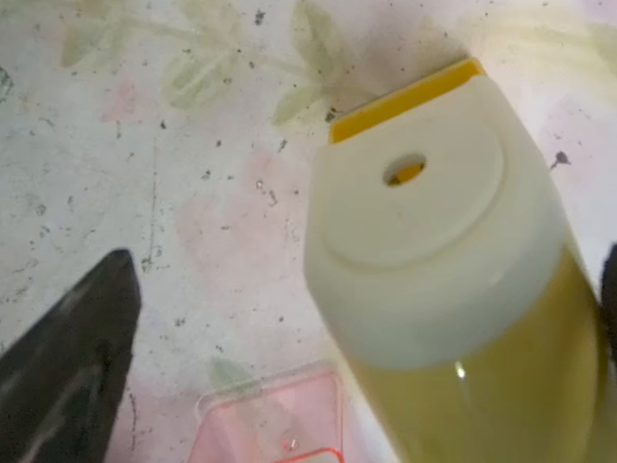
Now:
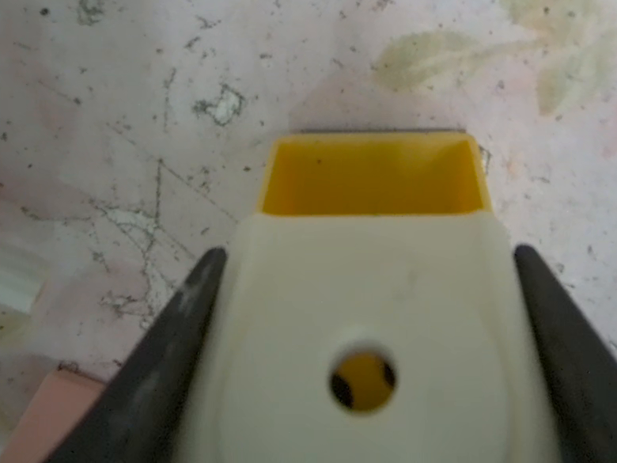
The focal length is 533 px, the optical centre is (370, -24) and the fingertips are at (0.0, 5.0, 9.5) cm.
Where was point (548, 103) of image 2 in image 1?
[69, 58]
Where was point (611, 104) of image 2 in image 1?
[116, 78]
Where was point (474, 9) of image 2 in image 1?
out of view
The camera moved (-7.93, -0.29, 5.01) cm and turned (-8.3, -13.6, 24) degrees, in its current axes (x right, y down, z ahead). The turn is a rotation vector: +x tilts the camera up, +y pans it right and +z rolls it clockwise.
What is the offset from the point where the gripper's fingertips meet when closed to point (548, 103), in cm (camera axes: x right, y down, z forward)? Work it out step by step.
Match in image 1: (69, 58)
Lens distortion: small
Without the rotation = (69, 58) rotated by (8.3, 13.6, -24) degrees = (257, 56)
Parallax in x = 257 - 548 = -291 px
Pixels from centre = 257 - 370 = -113 px
Depth = (focal length * move right - pixels from centre * move ahead) / parallax = (533 * (-7.93) - (-113) * 5.01) / (-291) = (-4226.69 - (-566.13)) / (-291) = -3660.56 / (-291) = 12.6 cm
Right of the camera: about 4.2 cm
Down from the camera: about 2.8 cm
Offset = (right, down, depth) - fingertips = (4.2, 2.8, 12.6) - (0.0, 5.0, 9.5) = (4.2, -2.2, 3.1) cm
Would the fingertips close on that exact spot? no
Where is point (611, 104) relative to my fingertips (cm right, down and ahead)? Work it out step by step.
Match in image 1: (116, 78)
Lens distortion: small
Without the rotation = (116, 78) rotated by (8.3, 13.6, -24) degrees = (300, 58)
Parallax in x = 300 - 611 = -311 px
Pixels from centre = 300 - 370 = -70 px
Depth = (focal length * move right - pixels from centre * move ahead) / parallax = (533 * (-7.93) - (-70) * 5.01) / (-311) = (-4226.69 - (-350.7)) / (-311) = -3875.99 / (-311) = 12.5 cm
Right of the camera: about 5.7 cm
Down from the camera: about 2.8 cm
Offset = (right, down, depth) - fingertips = (5.7, 2.8, 12.5) - (0.0, 5.0, 9.5) = (5.7, -2.2, 3.0) cm
Would the fingertips close on that exact spot? no
